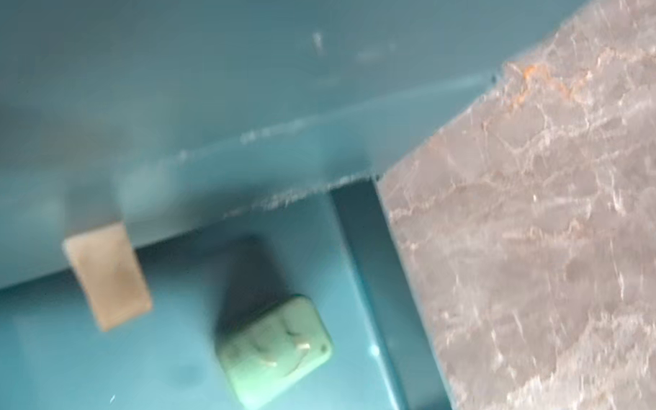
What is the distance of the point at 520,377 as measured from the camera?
0.818ft

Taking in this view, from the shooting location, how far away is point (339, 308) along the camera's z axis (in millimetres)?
234

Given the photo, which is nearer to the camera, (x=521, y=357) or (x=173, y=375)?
(x=173, y=375)

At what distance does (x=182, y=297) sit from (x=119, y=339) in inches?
1.29

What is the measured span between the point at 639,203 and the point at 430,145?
0.121m

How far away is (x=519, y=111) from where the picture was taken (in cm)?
27.5

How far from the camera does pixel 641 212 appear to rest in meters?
0.279

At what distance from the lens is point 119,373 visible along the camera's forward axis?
0.681 ft

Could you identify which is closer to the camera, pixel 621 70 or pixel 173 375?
pixel 173 375

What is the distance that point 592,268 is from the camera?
0.878ft

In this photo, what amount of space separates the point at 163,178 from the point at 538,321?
224mm

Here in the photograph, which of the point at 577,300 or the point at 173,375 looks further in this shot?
the point at 577,300

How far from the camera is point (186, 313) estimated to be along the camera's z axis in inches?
8.59

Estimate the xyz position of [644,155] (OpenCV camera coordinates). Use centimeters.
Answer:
(17.4, -2.5, 28.6)

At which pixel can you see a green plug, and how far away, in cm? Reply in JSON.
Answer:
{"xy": [276, 351], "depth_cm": 17.6}

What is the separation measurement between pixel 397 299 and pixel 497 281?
8.4 cm

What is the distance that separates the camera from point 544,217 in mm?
267

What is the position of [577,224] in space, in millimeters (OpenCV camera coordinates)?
(132, 11, 271)
